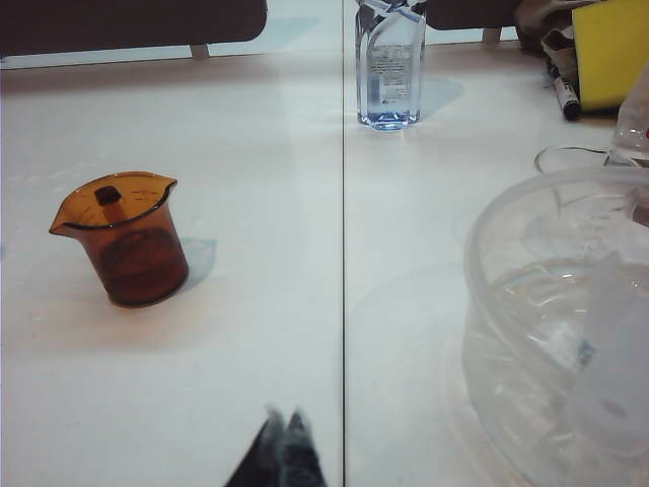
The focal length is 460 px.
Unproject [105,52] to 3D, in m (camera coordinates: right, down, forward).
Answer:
(-0.330, -0.279, 0.681)

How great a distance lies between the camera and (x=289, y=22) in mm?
763

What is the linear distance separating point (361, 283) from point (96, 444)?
0.159 meters

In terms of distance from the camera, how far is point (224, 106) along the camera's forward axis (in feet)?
1.676

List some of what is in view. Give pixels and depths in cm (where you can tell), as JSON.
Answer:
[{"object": "large clear plastic bowl", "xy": [568, 325]}, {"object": "amber cup", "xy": [127, 238], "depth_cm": 25.1}]

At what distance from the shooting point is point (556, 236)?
299 millimetres

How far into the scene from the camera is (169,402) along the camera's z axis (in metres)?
0.227

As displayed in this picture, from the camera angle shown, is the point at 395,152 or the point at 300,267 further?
the point at 395,152

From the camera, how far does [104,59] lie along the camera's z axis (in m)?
0.665

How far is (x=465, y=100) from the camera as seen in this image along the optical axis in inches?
19.05

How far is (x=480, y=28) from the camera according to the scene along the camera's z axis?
0.614 meters

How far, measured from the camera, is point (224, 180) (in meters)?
0.388

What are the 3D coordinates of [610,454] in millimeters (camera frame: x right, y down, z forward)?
(108, 81, 177)

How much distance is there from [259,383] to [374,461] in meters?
0.068

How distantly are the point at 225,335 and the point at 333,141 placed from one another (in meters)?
0.235

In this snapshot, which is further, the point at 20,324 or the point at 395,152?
the point at 395,152

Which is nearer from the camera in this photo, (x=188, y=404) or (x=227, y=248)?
(x=188, y=404)

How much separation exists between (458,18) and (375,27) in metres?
0.275
